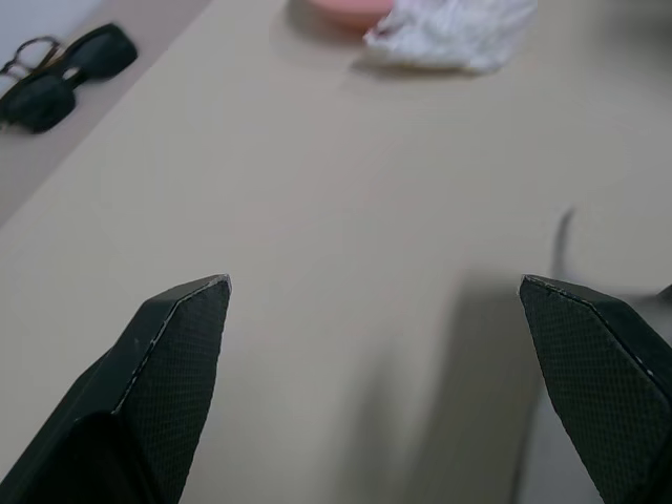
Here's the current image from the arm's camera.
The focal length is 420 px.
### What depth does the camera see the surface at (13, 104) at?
36.6 cm.

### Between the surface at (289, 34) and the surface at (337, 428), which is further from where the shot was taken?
The surface at (289, 34).

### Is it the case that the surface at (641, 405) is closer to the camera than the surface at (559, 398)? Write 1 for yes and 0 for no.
1

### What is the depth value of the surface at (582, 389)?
7.5 cm.

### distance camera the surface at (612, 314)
7.1 cm.

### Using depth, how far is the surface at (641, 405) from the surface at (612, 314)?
1.6 cm.

